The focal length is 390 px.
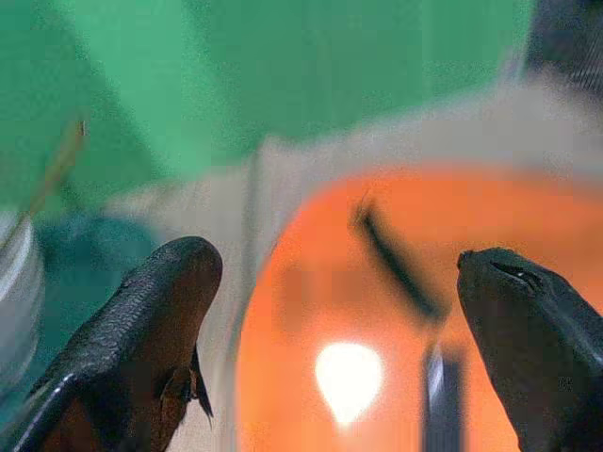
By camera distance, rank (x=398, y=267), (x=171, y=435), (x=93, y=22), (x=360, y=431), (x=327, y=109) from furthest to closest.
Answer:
(x=327, y=109) > (x=93, y=22) > (x=398, y=267) > (x=360, y=431) > (x=171, y=435)

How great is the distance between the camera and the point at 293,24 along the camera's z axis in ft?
0.91

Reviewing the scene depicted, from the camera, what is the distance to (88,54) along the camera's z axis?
27.6cm

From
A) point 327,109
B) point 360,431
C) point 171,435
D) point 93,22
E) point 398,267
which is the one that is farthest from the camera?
point 327,109

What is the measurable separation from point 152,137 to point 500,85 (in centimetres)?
29.9

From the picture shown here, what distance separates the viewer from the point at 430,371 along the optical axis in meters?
0.17

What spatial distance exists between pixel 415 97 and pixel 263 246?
18.2 cm

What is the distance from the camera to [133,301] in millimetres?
68

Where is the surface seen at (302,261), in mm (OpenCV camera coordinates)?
(-1, 22, 237)

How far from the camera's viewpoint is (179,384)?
0.250ft

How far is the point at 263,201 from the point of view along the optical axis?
0.30 metres

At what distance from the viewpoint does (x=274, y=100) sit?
311mm

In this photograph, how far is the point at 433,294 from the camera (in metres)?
0.20

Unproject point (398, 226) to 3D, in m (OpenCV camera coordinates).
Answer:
(0.059, 0.000, 0.239)

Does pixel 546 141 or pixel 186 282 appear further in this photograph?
pixel 546 141

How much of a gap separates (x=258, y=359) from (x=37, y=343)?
13.4cm

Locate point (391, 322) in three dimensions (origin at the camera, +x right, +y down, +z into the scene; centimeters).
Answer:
(4.5, 5.0, 19.7)

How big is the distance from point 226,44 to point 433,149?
175 mm

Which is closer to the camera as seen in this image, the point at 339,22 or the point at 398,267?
the point at 398,267

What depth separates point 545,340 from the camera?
67 millimetres

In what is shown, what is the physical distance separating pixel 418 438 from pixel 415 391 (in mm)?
19

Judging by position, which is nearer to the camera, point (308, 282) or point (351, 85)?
point (308, 282)

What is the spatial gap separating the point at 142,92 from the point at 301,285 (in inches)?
7.86
